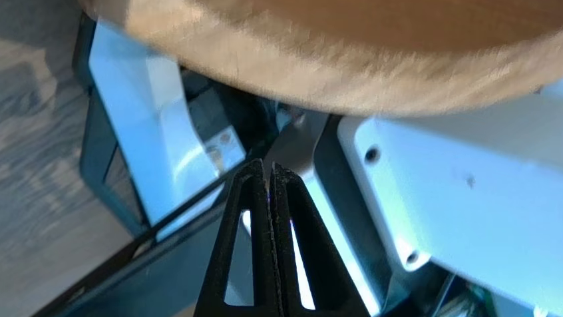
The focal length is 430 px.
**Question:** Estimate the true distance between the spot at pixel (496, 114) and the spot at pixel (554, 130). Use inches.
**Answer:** About 1.1 in.

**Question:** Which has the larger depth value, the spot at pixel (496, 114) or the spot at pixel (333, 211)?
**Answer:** The spot at pixel (333, 211).

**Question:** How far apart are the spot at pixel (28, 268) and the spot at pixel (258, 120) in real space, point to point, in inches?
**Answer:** About 22.2 in.

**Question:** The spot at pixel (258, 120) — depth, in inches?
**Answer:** About 23.5 in.

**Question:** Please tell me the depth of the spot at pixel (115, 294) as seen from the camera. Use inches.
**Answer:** About 9.4 in.

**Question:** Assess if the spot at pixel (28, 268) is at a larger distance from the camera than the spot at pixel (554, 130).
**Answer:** Yes.

